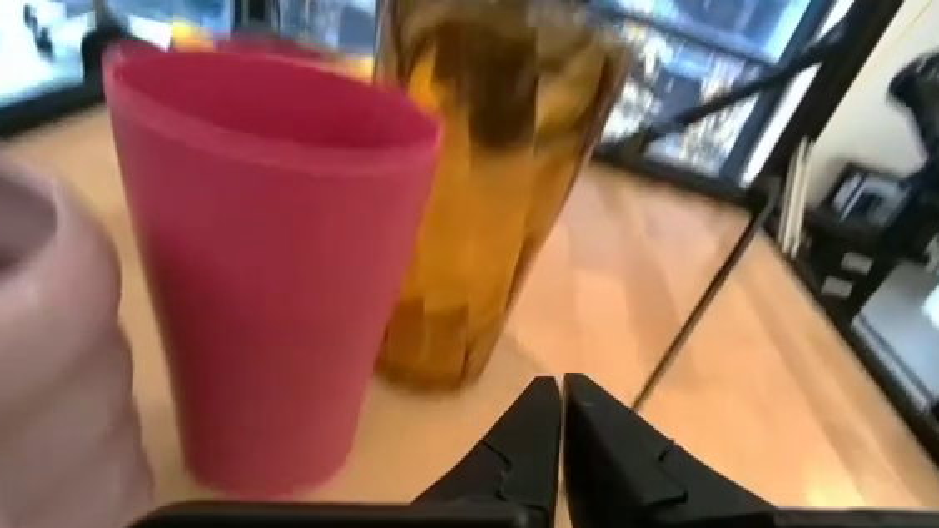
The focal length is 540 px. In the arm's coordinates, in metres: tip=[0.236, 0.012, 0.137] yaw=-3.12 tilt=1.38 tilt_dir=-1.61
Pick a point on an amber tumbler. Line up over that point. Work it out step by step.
Amber tumbler: pixel (508, 65)
Going straight down, the gripper lands: below the picture
Error right in the picture ≈ -0.025 m
Error up in the picture ≈ 0.086 m
Picture right, in the arm's axes = (cos(yaw), sin(yaw)) = (cos(-3.12), sin(-3.12)) = (-1.000, -0.022)
Picture up, in the arm's axes = (-sin(yaw), cos(yaw)) = (0.022, -1.000)
Move = error right · picture right + error up · picture up = -0.025 · (-1.000, -0.022) + 0.086 · (0.022, -1.000) = (0.027, -0.085) m
Goal = tip + move = (0.236, 0.012) + (0.027, -0.085) = (0.263, -0.073) m
Distance to move = √(0.027² + (-0.085)²) = 0.089 m
Lined up before moving (within 0.02 m)? 0.089 ≥ 0.02, so no
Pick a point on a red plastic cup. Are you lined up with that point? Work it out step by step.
Red plastic cup: pixel (303, 122)
Going straight down, the gripper lands: below the picture
Error right in the picture ≈ -0.082 m
Error up in the picture ≈ 0.090 m
Picture right, in the arm's axes = (cos(yaw), sin(yaw)) = (cos(-3.12), sin(-3.12)) = (-1.000, -0.022)
Picture up, in the arm's axes = (-sin(yaw), cos(yaw)) = (0.022, -1.000)
Move = error right · picture right + error up · picture up = -0.082 · (-1.000, -0.022) + 0.090 · (0.022, -1.000) = (0.084, -0.088) m
Goal = tip + move = (0.236, 0.012) + (0.084, -0.088) = (0.320, -0.076) m
Distance to move = √(0.084² + (-0.088)²) = 0.122 m
Lined up (within 0.02 m)? 0.122 ≥ 0.02, so no
